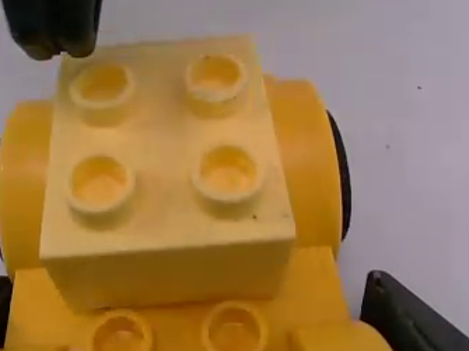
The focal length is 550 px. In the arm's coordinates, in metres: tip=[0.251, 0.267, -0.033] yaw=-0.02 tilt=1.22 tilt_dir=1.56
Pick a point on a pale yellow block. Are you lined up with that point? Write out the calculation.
Pale yellow block: pixel (165, 246)
Spot straight below the gripper: (189, 306)
Error right in the picture ≈ -0.002 m
Error up in the picture ≈ -0.005 m (as if seen from straight overhead; perspective puts the point's pixel above the landing spot)
Picture right, in the arm's axes = (cos(yaw), sin(yaw)) = (cos(-0.02), sin(-0.02)) = (1.000, -0.020)
Picture up, in the arm's axes = (-sin(yaw), cos(yaw)) = (0.020, 1.000)
Move = error right · picture right + error up · picture up = -0.002 · (1.000, -0.020) + (-0.005) · (0.020, 1.000) = (-0.002, -0.005) m
Target = tip + move = (0.251, 0.267) + (-0.002, -0.005) = (0.249, 0.262) m
Distance to move = √((-0.002)² + (-0.005)²) = 0.005 m
Lined up (within 0.02 m)? 0.005 < 0.02, so yes
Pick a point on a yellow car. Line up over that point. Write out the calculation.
Yellow car: pixel (303, 283)
Spot straight below the gripper: (189, 306)
Error right in the picture ≈ 0.018 m
Error up in the picture ≈ -0.002 m
Picture right, in the arm's axes = (cos(yaw), sin(yaw)) = (cos(-0.02), sin(-0.02)) = (1.000, -0.020)
Picture up, in the arm's axes = (-sin(yaw), cos(yaw)) = (0.020, 1.000)
Move = error right · picture right + error up · picture up = 0.018 · (1.000, -0.020) + (-0.002) · (0.020, 1.000) = (0.018, -0.002) m
Target = tip + move = (0.251, 0.267) + (0.018, -0.002) = (0.269, 0.265) m
Distance to move = √(0.018² + (-0.002)²) = 0.018 m
Lined up already (within 0.02 m)? 0.018 < 0.02, so yes
